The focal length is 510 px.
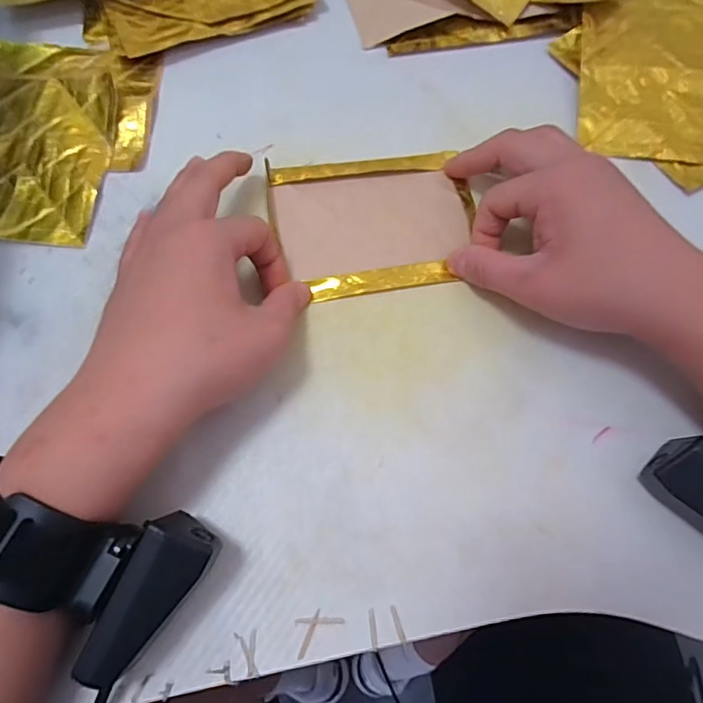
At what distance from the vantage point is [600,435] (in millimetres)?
277

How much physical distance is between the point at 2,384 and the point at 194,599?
6.30 inches

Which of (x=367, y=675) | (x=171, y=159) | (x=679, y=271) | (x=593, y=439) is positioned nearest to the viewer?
(x=679, y=271)

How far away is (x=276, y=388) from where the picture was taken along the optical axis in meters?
0.287

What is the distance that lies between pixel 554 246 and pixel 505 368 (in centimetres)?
7.1

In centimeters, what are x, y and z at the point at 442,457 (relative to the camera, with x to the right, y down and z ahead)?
(4.8, 5.6, 26.9)

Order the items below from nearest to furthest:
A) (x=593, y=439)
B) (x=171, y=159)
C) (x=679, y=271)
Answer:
(x=679, y=271)
(x=593, y=439)
(x=171, y=159)

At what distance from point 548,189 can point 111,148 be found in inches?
10.86

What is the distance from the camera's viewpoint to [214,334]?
8.88 inches

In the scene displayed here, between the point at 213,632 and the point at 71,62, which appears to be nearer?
the point at 213,632

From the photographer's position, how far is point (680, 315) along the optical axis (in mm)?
232

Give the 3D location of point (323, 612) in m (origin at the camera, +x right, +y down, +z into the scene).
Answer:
(-0.014, 0.127, 0.247)

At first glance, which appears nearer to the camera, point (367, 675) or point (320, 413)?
point (320, 413)

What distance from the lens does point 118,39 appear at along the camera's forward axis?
14.11 inches

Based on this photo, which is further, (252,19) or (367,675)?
(367,675)

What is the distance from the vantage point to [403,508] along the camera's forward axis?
0.262 m

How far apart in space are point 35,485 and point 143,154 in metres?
0.233

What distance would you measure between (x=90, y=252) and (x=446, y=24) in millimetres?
298

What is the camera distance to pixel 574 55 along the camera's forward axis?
35.8 cm

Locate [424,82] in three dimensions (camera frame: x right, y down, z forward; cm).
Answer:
(5.3, -19.5, 36.8)

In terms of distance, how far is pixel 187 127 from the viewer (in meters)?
0.348

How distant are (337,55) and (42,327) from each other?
275 millimetres

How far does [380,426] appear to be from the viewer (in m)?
0.275
